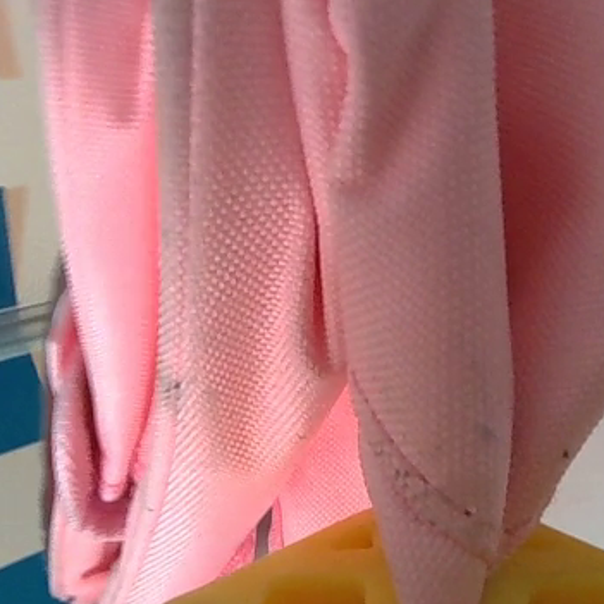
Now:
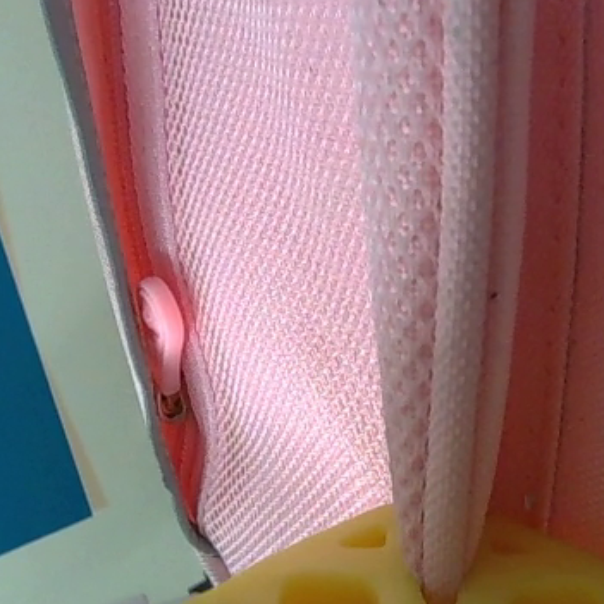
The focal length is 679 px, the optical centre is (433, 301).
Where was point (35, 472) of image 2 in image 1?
out of view
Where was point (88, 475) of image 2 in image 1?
out of view
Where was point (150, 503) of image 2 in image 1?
out of view
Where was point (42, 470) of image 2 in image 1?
out of view
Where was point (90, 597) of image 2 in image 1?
out of view
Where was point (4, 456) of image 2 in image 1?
out of view
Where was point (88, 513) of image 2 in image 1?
out of view
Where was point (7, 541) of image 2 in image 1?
out of view
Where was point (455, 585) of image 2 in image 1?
on the gripper
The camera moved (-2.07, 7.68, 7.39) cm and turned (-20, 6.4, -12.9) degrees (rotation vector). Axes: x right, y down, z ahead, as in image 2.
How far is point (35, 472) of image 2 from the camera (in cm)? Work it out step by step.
In image 1: out of view, so can't triangulate
Depth by eye ≈ 65.3 cm
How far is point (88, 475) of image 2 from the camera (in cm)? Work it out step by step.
In image 1: out of view, so can't triangulate
Depth by eye ≈ 68.1 cm
